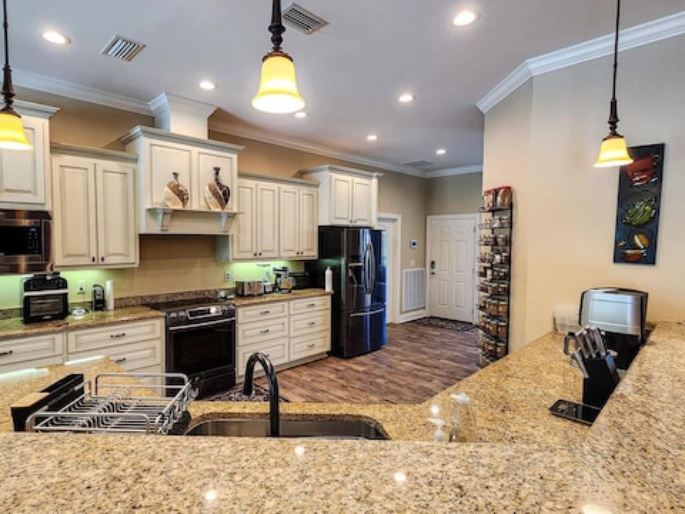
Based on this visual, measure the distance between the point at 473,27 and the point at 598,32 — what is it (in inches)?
32.8

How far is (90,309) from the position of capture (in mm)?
3140

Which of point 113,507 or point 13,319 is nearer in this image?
point 113,507

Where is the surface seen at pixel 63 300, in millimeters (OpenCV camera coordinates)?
(-2329, 362, 2814)

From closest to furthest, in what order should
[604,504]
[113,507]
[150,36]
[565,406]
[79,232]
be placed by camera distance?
[113,507], [604,504], [565,406], [150,36], [79,232]

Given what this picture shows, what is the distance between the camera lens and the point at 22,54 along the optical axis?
2448 mm

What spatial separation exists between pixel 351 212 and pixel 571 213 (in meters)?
2.75

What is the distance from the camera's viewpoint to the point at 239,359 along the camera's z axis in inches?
148

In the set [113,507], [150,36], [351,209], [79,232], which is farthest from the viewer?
[351,209]

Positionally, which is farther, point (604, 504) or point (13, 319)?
point (13, 319)

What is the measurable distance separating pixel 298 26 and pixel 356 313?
3.34 meters

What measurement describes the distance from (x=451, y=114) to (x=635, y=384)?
344 centimetres

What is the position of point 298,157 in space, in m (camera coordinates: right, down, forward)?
(-0.64, -1.39, 5.06)

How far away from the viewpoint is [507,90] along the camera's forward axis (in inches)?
131

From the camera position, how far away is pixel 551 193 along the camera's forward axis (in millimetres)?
2934

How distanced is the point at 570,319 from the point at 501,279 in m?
0.62

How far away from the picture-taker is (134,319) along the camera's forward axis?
295 centimetres

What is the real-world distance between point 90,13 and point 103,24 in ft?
0.39

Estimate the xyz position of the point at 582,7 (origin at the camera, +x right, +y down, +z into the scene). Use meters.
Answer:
(1.38, -1.46, 2.29)

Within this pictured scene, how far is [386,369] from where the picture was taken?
4.44 metres

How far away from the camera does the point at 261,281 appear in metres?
4.39

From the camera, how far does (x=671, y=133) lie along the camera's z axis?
2509mm

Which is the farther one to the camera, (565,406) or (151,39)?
(151,39)
